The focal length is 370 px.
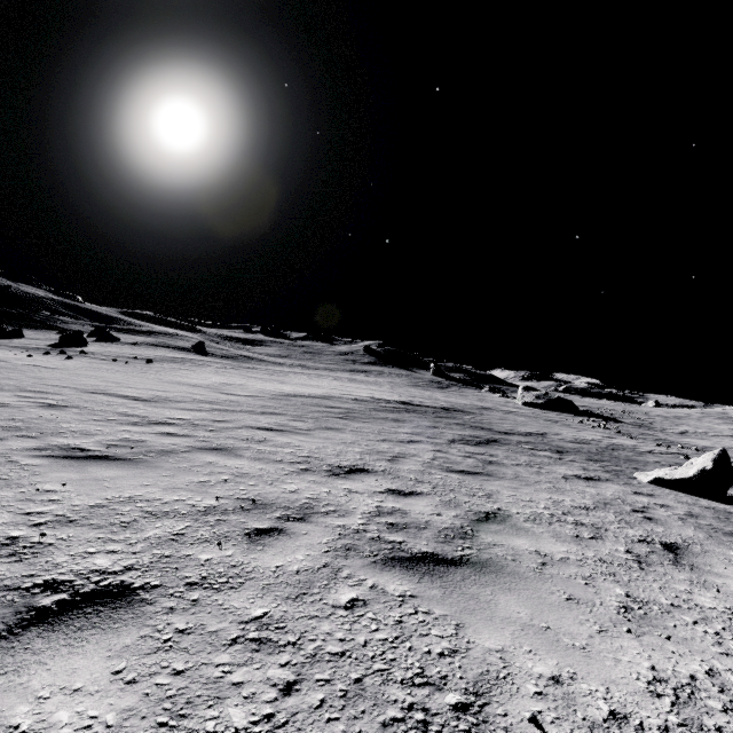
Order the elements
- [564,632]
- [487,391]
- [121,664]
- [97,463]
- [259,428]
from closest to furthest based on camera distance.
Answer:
[121,664], [564,632], [97,463], [259,428], [487,391]

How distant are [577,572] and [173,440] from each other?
18.9ft

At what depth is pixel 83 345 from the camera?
2961cm

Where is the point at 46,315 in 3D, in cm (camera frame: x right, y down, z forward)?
(-4083, -650, 4675)

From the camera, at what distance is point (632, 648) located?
2289 mm

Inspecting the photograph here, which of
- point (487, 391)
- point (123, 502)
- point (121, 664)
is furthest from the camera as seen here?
point (487, 391)

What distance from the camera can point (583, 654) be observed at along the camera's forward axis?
2158mm

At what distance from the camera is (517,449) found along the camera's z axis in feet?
36.8

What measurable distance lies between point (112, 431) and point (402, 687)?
605 cm

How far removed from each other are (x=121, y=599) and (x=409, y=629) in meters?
1.63

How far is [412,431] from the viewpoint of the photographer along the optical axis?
38.5ft

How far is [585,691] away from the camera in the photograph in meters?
1.87

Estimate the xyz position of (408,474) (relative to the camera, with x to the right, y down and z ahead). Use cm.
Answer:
(69, 179, 607)

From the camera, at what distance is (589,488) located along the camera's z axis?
23.6ft

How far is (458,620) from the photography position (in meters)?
2.31

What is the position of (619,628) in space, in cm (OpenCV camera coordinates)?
(173, 179, 250)

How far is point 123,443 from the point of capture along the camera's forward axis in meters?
5.29

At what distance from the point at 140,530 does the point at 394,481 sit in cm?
349

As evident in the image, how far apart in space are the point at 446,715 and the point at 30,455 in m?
4.96

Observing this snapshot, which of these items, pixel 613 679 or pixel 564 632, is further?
pixel 564 632

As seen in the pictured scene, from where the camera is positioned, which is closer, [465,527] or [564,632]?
[564,632]

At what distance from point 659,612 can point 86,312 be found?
73.8 metres

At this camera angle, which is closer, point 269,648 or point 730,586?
point 269,648
